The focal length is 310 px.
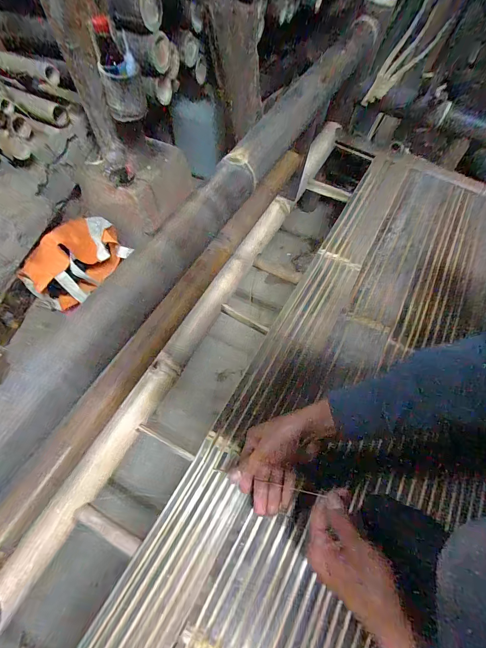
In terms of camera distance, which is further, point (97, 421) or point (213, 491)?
point (213, 491)

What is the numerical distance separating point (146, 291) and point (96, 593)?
2.391ft

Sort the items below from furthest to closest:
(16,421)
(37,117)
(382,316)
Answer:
1. (37,117)
2. (382,316)
3. (16,421)

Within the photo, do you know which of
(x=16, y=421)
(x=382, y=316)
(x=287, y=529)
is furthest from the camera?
(x=382, y=316)

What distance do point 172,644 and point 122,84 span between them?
94.8 centimetres

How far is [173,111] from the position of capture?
0.991 metres

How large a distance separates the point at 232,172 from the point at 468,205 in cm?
66.8

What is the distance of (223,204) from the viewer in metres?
0.423

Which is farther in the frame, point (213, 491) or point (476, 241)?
point (476, 241)

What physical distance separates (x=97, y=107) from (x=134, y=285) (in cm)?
64.9

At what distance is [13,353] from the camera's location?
88.7 centimetres

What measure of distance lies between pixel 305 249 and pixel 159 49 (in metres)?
0.670

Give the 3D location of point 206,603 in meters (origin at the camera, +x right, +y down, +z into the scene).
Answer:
(-0.049, 0.371, 0.410)

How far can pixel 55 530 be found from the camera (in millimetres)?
445

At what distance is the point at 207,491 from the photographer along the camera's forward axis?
0.473 metres

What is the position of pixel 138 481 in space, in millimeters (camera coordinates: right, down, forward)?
(-251, 381, 743)

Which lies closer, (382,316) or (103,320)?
(103,320)

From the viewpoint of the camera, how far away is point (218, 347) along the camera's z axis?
0.871 meters

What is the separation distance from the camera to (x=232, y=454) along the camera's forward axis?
0.495 metres

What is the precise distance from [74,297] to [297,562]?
74.3cm

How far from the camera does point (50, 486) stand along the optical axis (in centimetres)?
37.8

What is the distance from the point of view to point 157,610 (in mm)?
407

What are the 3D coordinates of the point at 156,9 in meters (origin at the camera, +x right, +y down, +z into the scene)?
(-0.191, -0.692, 0.674)
